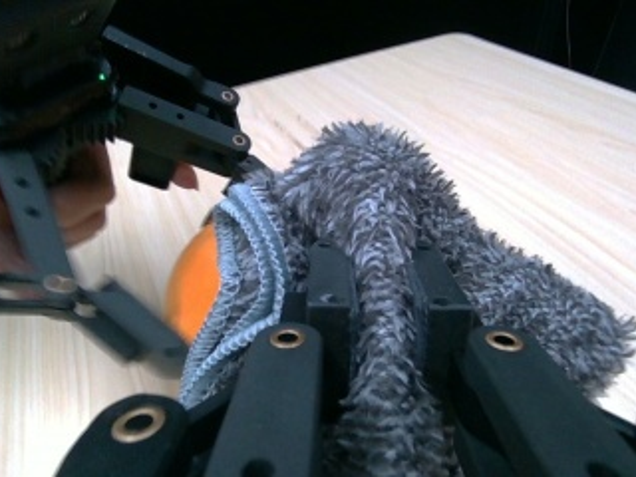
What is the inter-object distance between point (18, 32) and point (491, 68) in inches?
19.06

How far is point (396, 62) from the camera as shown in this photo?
1.734 ft

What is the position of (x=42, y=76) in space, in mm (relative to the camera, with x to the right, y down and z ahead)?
(-89, -53, 141)

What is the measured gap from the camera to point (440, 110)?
1.382 feet

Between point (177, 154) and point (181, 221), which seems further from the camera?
point (181, 221)

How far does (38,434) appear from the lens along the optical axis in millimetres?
205

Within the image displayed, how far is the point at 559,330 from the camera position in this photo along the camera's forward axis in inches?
3.68

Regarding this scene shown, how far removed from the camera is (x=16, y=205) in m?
0.122

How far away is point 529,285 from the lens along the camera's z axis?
0.320 feet

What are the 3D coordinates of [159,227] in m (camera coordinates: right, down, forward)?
(-0.115, -0.008, 0.317)

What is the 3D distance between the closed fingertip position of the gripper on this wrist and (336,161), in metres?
0.029

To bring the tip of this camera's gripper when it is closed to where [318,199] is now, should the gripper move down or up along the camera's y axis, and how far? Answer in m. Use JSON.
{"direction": "up", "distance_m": 0.018}

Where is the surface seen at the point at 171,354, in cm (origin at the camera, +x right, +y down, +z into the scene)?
(-4.1, 3.3, 12.2)

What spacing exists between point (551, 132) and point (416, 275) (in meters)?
0.358

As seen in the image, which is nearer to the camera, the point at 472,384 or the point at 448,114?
the point at 472,384

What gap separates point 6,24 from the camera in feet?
0.401

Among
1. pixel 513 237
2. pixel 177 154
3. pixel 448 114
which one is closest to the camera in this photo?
pixel 177 154

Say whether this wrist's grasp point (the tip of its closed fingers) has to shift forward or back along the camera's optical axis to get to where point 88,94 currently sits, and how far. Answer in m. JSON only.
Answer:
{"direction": "forward", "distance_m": 0.036}

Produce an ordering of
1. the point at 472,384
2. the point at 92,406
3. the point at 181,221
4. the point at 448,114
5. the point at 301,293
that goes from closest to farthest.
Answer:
the point at 472,384 < the point at 301,293 < the point at 92,406 < the point at 181,221 < the point at 448,114

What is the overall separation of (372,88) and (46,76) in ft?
1.244

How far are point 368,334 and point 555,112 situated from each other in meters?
0.409

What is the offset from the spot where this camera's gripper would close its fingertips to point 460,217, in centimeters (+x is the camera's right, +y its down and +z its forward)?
(2.8, -1.4, 0.8)

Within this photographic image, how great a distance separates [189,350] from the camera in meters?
0.117

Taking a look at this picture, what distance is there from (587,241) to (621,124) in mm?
178

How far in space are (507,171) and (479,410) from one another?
30.5 cm

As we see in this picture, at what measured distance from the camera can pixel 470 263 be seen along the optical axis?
109 mm

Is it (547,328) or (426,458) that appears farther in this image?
(547,328)
